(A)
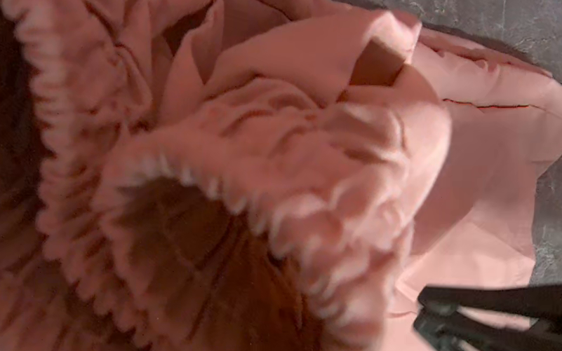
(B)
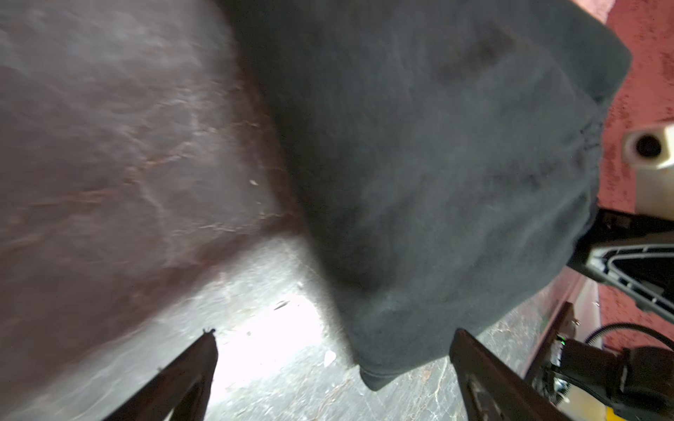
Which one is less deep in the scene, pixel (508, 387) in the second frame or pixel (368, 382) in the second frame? Pixel (508, 387) in the second frame
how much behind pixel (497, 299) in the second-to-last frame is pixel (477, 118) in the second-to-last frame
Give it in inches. 5.9 inches
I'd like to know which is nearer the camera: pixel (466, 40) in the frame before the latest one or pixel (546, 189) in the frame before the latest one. Pixel (466, 40) in the frame before the latest one
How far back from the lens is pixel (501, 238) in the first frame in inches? 16.4 inches
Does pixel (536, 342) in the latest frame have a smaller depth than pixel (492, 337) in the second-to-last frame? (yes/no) No
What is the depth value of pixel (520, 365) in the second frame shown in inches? 13.4 inches
